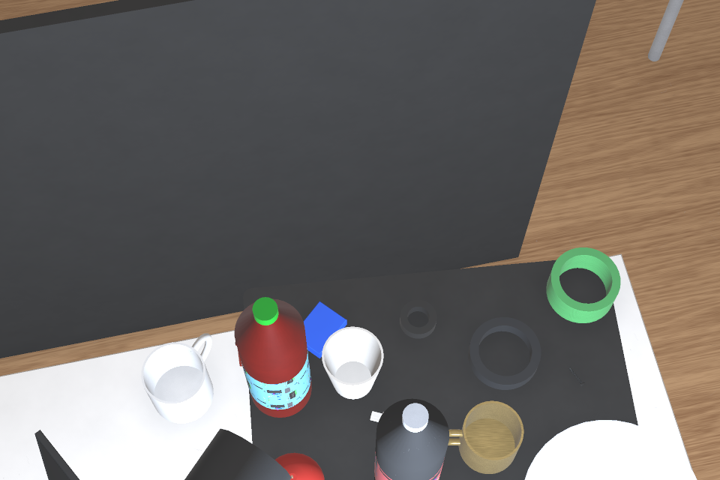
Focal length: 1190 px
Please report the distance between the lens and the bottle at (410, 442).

1.38 metres

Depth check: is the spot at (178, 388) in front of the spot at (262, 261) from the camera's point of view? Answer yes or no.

yes

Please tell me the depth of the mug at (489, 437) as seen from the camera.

1.66 metres

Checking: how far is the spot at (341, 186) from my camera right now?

2.07 metres

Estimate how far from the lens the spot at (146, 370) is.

1.62 metres

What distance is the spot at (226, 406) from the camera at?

1.68 metres

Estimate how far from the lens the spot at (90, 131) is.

1.74 metres

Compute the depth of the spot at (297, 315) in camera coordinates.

1.48 metres

